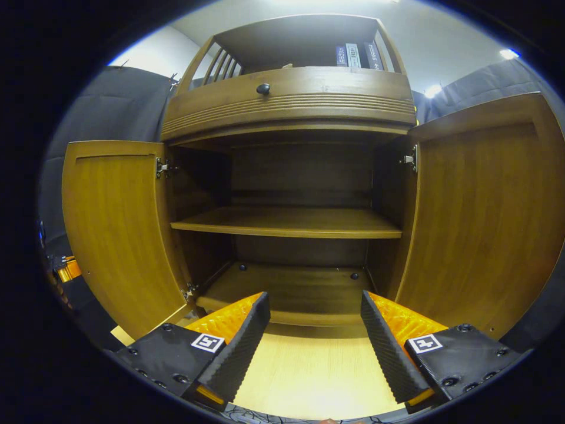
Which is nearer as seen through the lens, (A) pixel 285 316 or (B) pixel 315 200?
(A) pixel 285 316

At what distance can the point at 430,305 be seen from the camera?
0.588ft

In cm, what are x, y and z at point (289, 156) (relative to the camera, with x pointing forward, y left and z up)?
(62.4, -1.8, 21.5)

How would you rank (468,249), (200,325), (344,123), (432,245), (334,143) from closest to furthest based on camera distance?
(200,325) < (468,249) < (432,245) < (344,123) < (334,143)

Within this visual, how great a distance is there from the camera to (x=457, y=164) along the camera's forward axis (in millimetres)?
145

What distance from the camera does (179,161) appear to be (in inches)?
16.79

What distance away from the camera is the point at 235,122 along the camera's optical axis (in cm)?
31.5

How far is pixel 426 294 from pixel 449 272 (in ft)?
0.237

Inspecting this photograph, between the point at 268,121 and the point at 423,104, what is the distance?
1245 millimetres

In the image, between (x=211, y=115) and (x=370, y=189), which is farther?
(x=370, y=189)

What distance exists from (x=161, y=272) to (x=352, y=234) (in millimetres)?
452

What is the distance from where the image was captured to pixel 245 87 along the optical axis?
0.298m

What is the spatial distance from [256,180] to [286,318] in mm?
517

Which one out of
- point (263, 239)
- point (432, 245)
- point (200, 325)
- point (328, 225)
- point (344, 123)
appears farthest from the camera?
point (263, 239)

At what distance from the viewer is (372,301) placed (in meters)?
0.111

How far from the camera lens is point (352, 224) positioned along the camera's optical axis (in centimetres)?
37.3

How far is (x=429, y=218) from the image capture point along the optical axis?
215 millimetres

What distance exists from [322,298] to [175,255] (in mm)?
437

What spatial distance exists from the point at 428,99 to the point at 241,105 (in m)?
1.321

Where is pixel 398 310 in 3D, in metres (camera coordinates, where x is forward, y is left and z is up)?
(0.090, -0.072, -0.075)

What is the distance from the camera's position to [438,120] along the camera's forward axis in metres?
0.159

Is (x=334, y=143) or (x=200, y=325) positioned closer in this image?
(x=200, y=325)

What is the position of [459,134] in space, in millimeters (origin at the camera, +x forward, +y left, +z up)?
(128, -201, 110)
